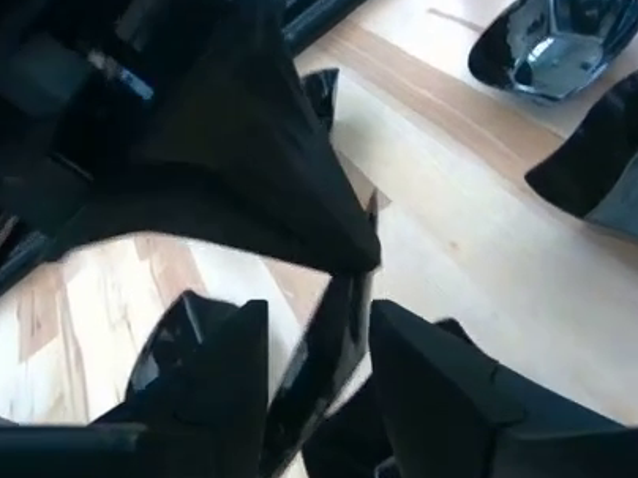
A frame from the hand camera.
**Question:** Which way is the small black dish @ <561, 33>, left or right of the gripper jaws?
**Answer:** Right.

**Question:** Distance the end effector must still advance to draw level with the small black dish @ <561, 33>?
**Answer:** ~22.1 centimeters.

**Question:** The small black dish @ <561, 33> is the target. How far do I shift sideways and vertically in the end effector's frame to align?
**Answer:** 15.6 centimeters to the right and 6.6 centimeters up.

